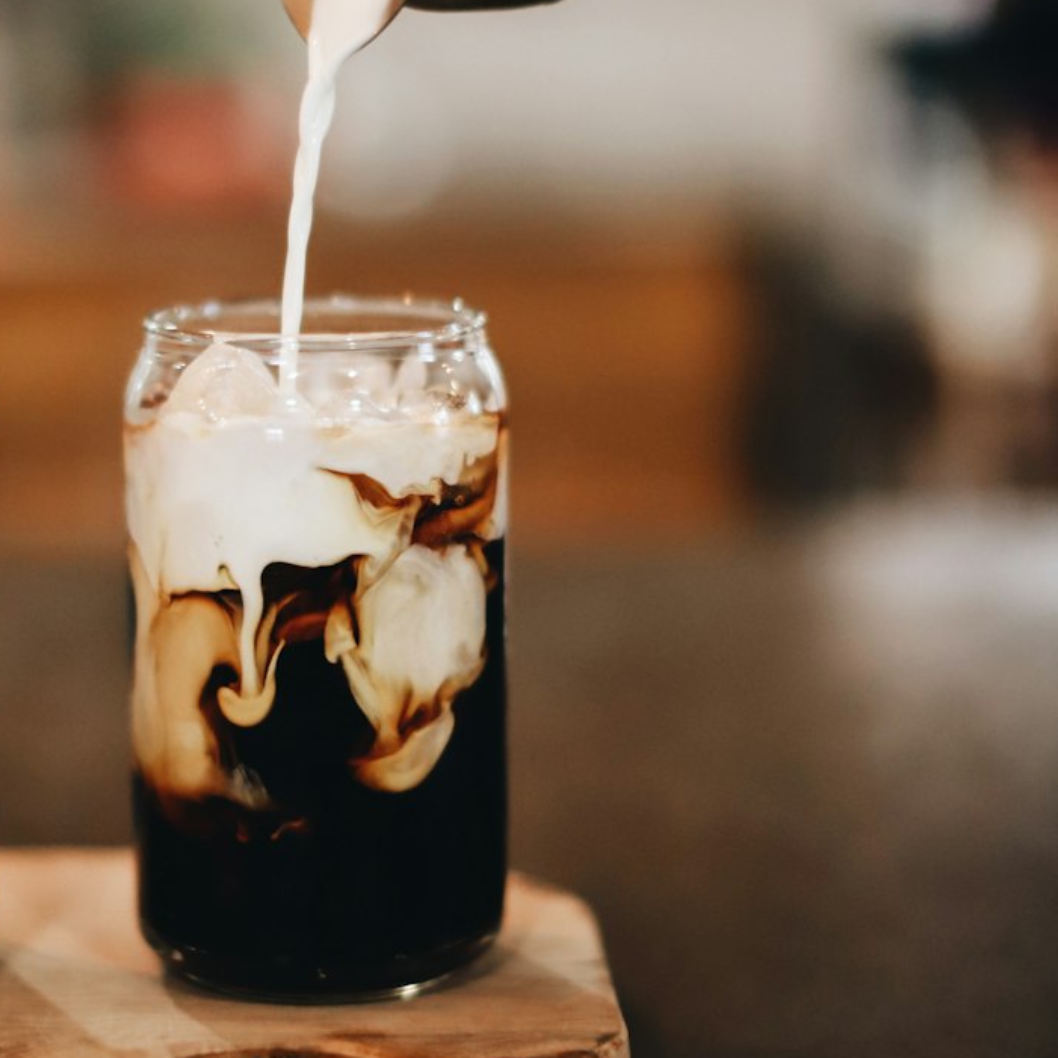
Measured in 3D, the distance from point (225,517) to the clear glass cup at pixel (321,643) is 0.029 m.
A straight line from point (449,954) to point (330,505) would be 0.089 m long.
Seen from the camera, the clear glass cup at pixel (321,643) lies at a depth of 0.595 m.
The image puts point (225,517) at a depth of 0.596 m.
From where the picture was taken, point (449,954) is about 0.608 m away.
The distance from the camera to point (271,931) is 0.599 m.
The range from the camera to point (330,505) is 0.593 m.
